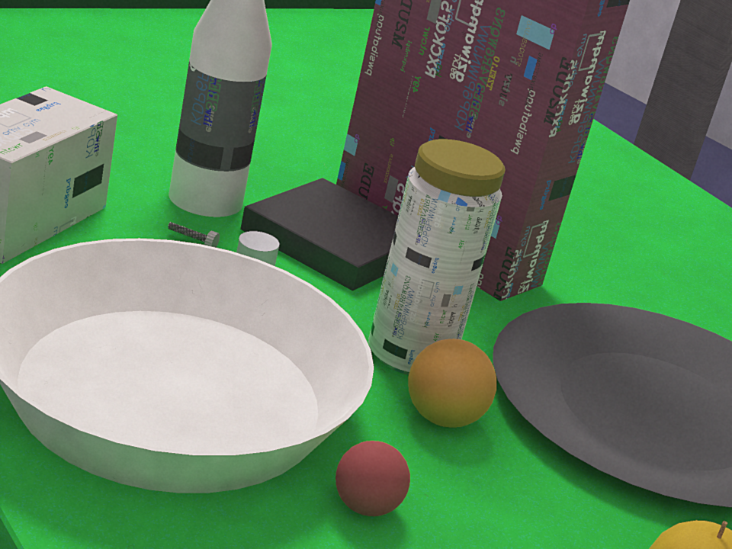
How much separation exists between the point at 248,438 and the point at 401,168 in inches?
13.36

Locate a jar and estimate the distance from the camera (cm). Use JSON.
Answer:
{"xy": [436, 250], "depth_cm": 87.4}

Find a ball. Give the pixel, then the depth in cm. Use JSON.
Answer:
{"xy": [452, 383], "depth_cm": 84.5}

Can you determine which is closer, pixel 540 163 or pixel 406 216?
pixel 406 216

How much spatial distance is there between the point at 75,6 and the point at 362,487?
832 millimetres

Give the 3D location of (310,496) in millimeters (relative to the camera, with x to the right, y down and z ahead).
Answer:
(-32, 128, 787)

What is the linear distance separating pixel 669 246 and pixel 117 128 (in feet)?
1.62

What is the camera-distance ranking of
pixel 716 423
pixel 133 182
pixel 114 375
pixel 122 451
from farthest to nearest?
pixel 133 182 → pixel 716 423 → pixel 114 375 → pixel 122 451

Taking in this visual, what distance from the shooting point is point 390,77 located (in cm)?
107.2

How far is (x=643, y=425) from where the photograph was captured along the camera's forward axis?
3.030 ft

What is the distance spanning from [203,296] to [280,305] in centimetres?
5.5

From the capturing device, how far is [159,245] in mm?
922

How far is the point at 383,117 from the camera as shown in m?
1.09

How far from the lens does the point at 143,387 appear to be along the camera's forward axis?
2.757ft

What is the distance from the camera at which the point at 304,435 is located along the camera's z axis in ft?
2.73

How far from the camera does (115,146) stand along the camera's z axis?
1.15m

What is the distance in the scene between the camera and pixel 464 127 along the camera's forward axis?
1.03 metres

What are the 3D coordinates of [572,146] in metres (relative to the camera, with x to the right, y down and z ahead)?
(0.154, -0.096, 1.012)

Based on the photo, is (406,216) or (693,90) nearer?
(406,216)
